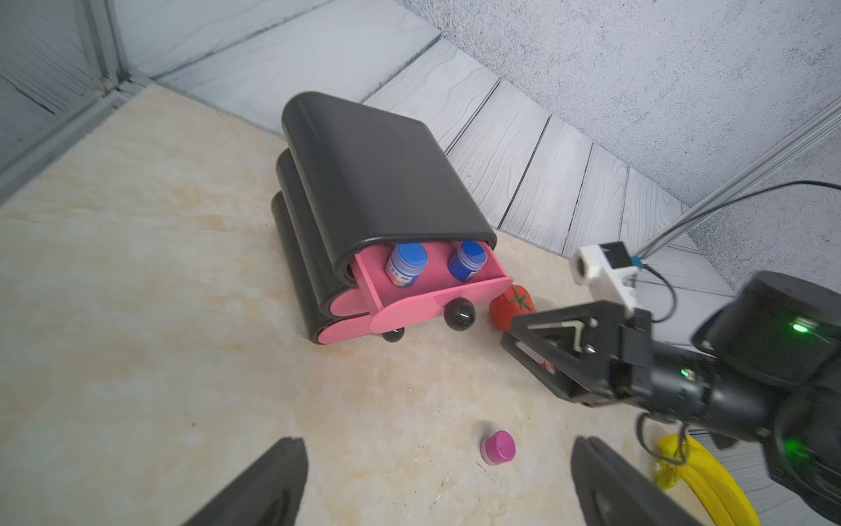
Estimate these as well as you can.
From the fingertips, the distance to the red tomato located at <512, 303> comes to 40 centimetres.
